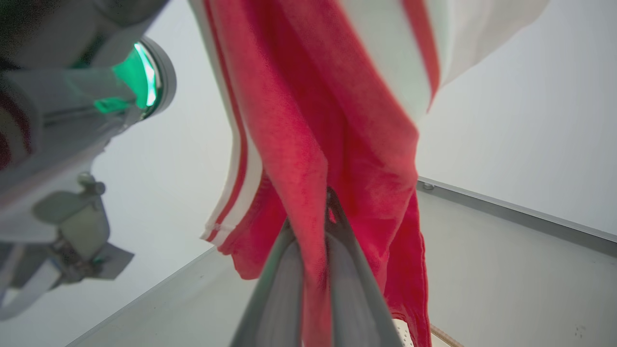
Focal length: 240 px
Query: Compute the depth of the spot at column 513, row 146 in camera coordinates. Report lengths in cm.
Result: 58.9 centimetres
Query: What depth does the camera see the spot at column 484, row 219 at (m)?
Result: 0.729 metres
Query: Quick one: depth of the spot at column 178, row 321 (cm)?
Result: 53.6 centimetres
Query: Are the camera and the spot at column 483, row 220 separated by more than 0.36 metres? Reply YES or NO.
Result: YES
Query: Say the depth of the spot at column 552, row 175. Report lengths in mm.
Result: 553 millimetres
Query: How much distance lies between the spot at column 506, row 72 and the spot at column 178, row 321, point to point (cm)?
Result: 95.2 centimetres
